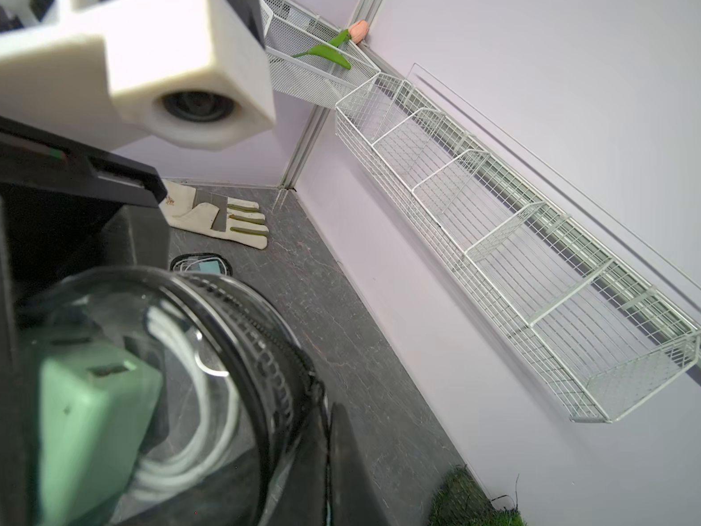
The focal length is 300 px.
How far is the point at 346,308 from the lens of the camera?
2.255 ft

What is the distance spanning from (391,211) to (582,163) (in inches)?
13.24

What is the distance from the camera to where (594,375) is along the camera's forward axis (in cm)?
46.3

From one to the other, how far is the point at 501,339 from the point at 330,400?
31.5 centimetres

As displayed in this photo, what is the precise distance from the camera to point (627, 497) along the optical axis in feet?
1.488

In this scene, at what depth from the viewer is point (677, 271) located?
39.7 cm

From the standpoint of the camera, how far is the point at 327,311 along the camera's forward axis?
64.9 cm

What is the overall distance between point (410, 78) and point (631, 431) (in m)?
0.638

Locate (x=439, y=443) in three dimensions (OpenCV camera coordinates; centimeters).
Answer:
(16.4, 31.9, 59.3)

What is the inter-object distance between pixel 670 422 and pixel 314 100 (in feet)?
2.307

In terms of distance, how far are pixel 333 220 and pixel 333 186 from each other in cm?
8.5

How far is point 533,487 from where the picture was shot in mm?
526

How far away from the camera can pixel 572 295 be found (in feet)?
1.561

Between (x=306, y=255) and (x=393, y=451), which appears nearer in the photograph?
(x=393, y=451)

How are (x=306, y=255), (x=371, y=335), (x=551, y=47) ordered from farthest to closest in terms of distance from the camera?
(x=306, y=255) > (x=371, y=335) > (x=551, y=47)

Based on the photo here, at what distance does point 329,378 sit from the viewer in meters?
0.547

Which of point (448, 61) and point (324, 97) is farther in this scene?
point (324, 97)

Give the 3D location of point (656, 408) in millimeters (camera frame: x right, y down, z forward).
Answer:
(392, 176, 430)

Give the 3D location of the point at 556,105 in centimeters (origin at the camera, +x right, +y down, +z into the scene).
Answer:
(29.7, -21.4, 45.8)

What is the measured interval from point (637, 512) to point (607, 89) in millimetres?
529

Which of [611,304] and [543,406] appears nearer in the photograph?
[611,304]

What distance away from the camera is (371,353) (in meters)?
0.641

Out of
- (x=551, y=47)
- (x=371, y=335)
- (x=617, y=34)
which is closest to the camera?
(x=617, y=34)
